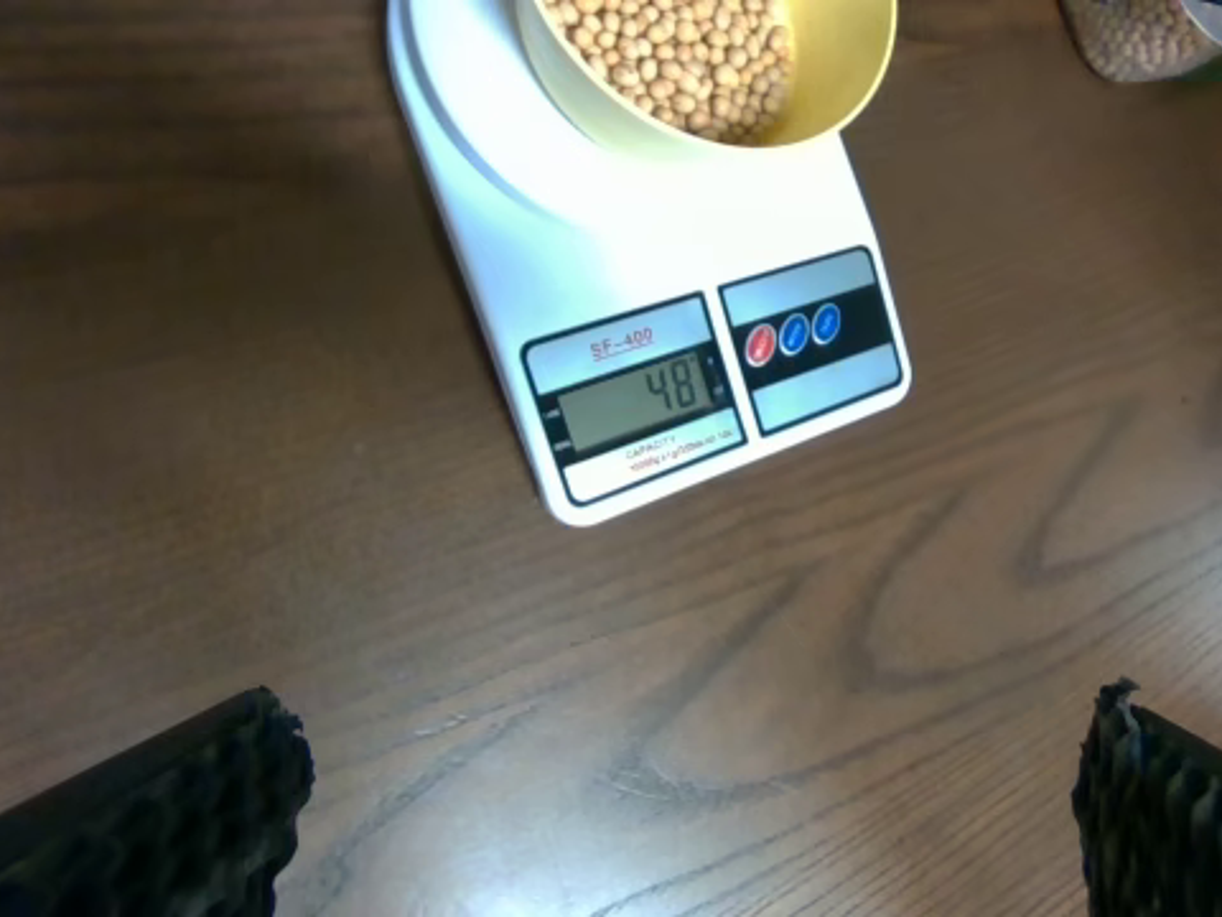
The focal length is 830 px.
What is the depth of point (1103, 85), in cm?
40.8
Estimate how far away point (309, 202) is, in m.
0.26
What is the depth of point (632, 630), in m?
0.29
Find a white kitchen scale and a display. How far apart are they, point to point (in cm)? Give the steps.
White kitchen scale: pixel (678, 284), depth ≈ 28.2 cm
Display: pixel (617, 408), depth ≈ 27.3 cm
Difference across the image ≈ 4.7 cm
Depth difference = 28.2 - 27.3 = 0.9 cm
Total distance = sqrt(difference across the image^2 + depth difference^2) = sqrt(4.7^2 + 0.9^2) = 4.8 cm
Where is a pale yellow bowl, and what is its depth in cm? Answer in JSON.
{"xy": [836, 72], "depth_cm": 26.4}
